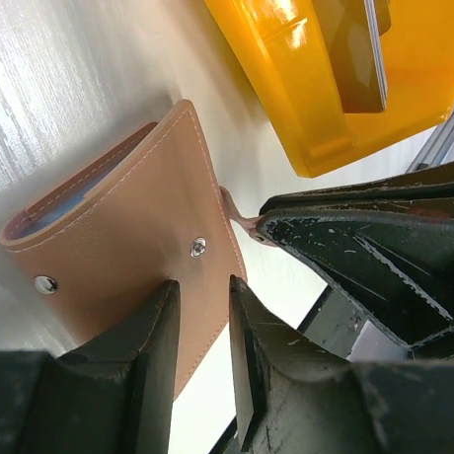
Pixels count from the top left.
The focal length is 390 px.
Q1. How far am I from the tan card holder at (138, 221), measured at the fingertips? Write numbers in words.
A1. Thirty-nine millimetres

